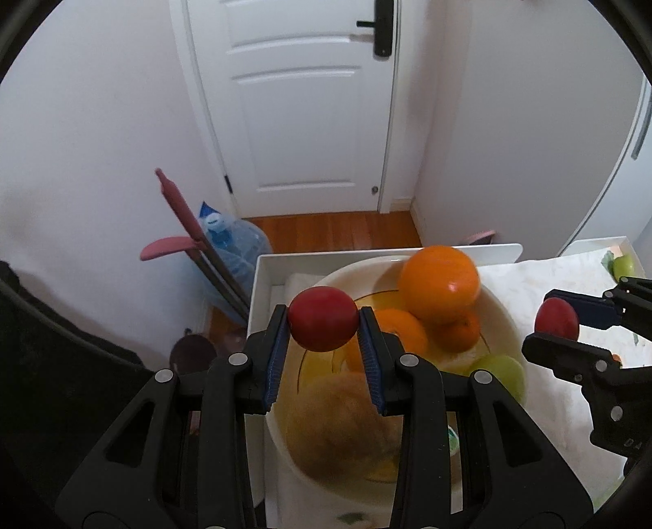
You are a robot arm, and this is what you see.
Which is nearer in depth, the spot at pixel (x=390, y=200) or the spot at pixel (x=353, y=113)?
The spot at pixel (x=353, y=113).

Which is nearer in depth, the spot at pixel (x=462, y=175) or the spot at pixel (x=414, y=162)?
The spot at pixel (x=462, y=175).

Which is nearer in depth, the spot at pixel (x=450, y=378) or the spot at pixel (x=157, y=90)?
The spot at pixel (x=450, y=378).

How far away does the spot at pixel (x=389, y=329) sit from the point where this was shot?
14 centimetres.

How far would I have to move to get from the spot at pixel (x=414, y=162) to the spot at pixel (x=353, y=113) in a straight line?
38 centimetres.

